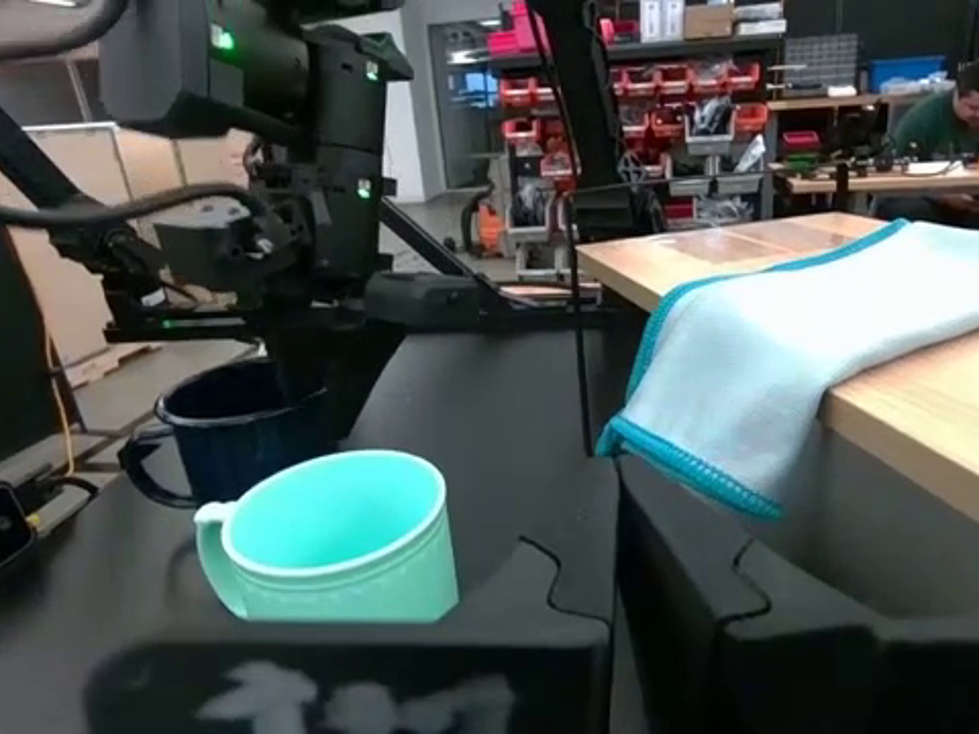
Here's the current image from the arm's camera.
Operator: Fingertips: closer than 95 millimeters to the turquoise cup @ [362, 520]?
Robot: No.
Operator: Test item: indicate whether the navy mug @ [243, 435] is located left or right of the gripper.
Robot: left
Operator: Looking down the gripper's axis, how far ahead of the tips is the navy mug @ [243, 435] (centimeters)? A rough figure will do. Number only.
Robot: 23
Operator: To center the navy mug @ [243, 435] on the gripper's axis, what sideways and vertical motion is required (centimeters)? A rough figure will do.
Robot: 18 left, 10 down
